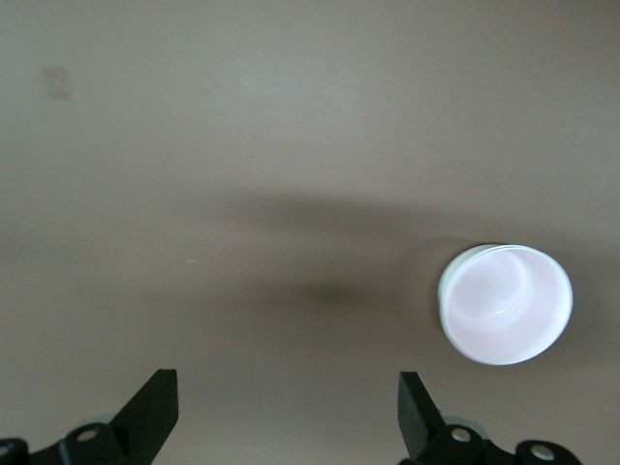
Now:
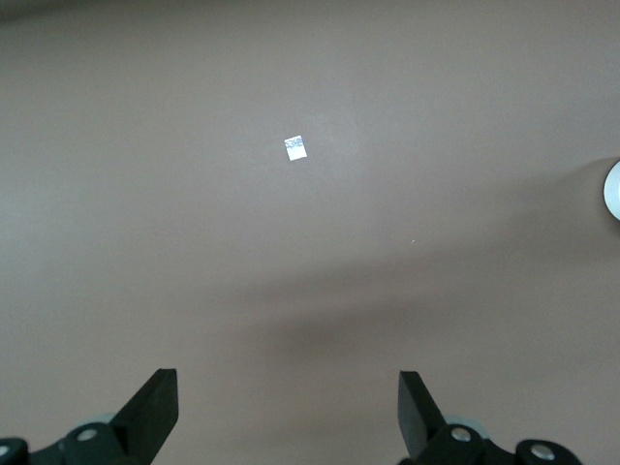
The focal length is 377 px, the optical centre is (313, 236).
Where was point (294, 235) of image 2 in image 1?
[32, 203]
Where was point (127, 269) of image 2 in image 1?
out of view
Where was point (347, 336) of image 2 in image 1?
[79, 346]
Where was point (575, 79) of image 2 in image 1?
[451, 124]
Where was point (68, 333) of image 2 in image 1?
out of view
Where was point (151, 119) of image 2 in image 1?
out of view
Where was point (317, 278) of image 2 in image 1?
[53, 266]
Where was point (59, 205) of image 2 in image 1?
out of view
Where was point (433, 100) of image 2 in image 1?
[258, 83]
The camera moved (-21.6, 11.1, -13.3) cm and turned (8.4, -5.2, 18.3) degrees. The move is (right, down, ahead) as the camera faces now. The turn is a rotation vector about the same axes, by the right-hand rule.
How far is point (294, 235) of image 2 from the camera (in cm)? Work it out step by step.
Same point in image 1: (32, 203)
Lens distortion: small
With the camera's turn undone = (32, 203) rotated by (-8.4, 5.2, -18.3) degrees = (90, 338)
Shift in x = 90 - 294 = -204 px
Pixels from centre = 90 - 313 = -223 px
Depth = (focal length * move right - pixels from centre * move ahead) / shift = (377 * (-21.6) - (-223) * (-13.3)) / (-204) = (-8143.2 - 2965.9) / (-204) = -11109.1 / (-204) = 54.5 cm
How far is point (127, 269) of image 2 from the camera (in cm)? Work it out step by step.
Same point in image 1: out of view, so can't triangulate
Depth by eye: about 55.4 cm
